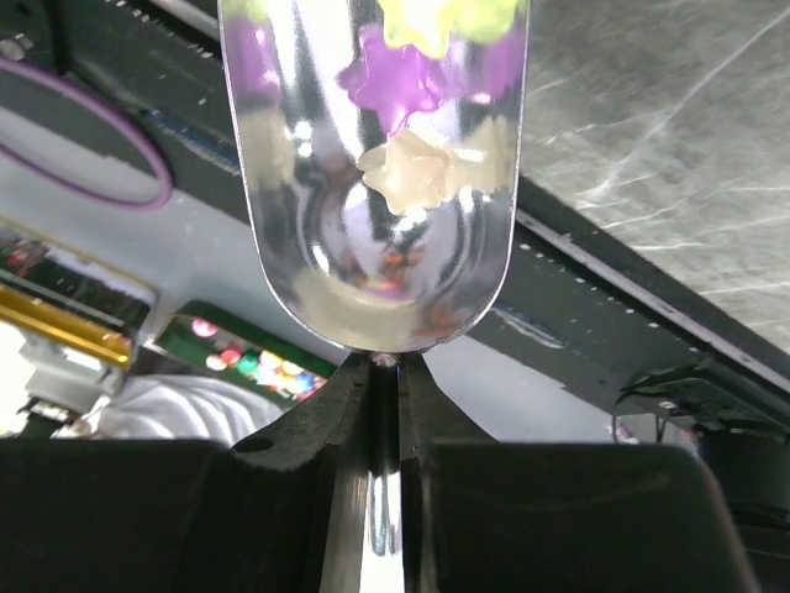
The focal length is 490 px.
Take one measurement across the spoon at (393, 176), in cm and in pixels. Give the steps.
Physical size ~ 6.4 cm
Endpoints: (243, 176), (516, 176)
Apparent size = 516 - 243 = 273 px
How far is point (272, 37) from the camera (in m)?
0.096
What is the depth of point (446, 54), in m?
0.101
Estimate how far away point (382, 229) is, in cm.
11.2
